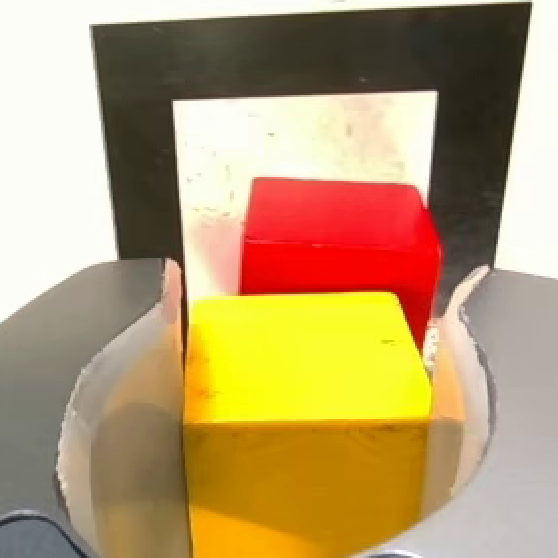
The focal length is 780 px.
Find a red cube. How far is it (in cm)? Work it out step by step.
Position in the image: (340, 243)
Edges: (243, 232), (437, 271)
Span in pixels = √((437 - 243)² + (271 - 232)²) = 198 px
Physical span ≈ 3.9 cm
Depth = focal length × physical span / span in pixels = 780 × 3.9 / 198 = 15.4 cm
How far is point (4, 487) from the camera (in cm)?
7.8
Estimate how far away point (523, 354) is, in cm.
8.3
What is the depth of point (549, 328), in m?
0.086
